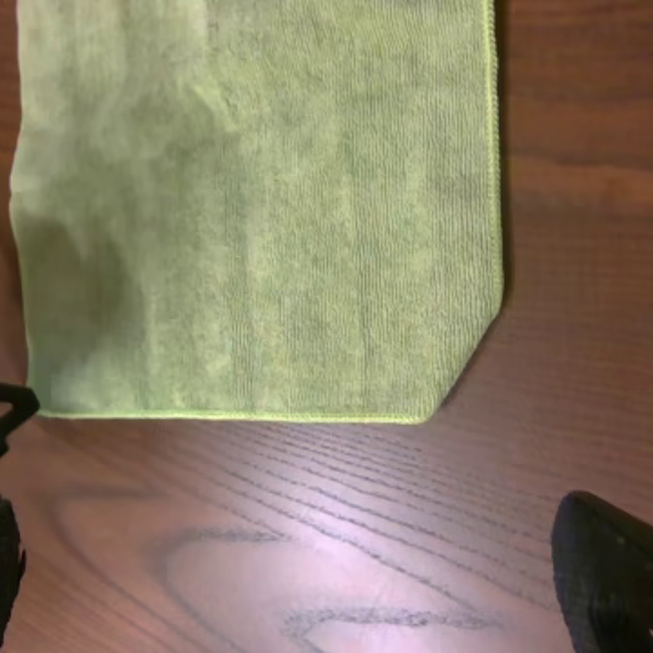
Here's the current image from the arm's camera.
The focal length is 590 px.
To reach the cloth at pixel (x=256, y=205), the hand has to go left.
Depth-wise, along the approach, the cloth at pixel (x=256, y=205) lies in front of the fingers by 24 cm.
